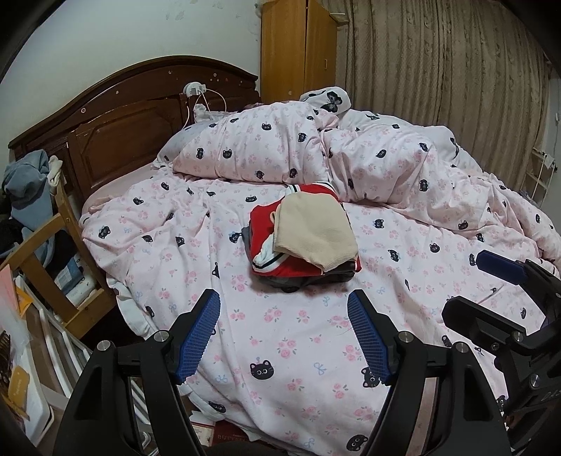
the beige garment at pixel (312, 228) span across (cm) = 12.4
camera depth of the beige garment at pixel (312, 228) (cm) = 33.7
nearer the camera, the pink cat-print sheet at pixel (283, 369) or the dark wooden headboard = pink cat-print sheet
